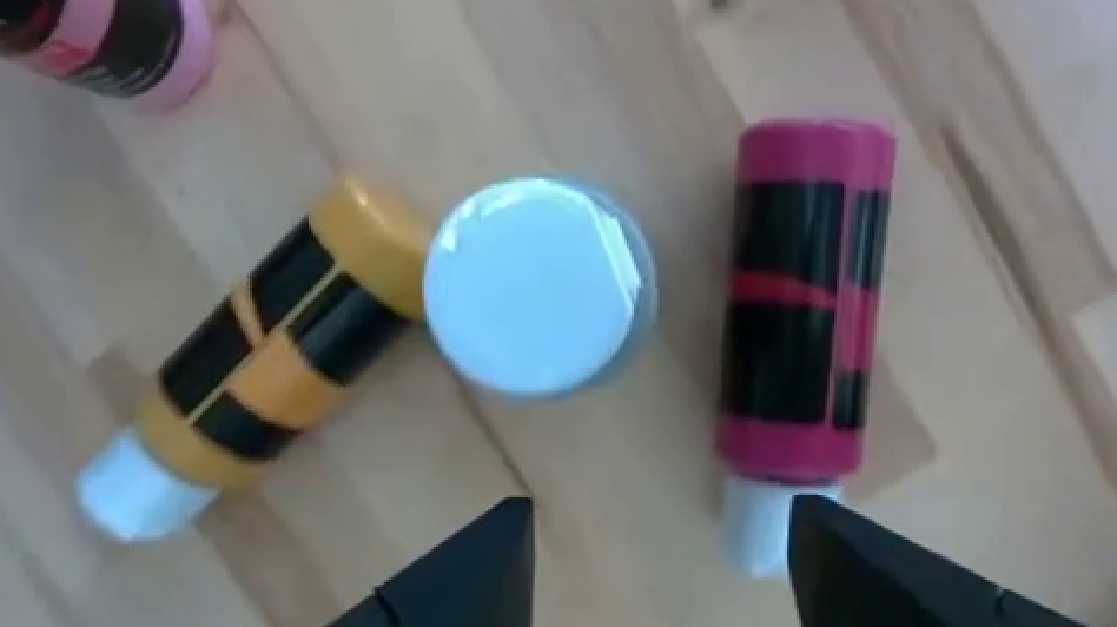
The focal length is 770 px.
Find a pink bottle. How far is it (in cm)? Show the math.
Pixel: (816, 163)
Endpoints: (783, 573), (820, 120)
Size in pixels = √((820 − 783)² + (573 − 120)²) = 455 px
Actual size ≈ 10.0 cm
Distance from the camera = focal length × actual size ÷ size in pixels = 770 × 10.0 ÷ 455 = 16.9 cm
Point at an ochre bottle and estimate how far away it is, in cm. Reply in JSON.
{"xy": [262, 371], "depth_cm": 16.5}
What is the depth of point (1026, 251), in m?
0.184
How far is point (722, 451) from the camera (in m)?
0.177
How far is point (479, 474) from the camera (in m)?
0.200
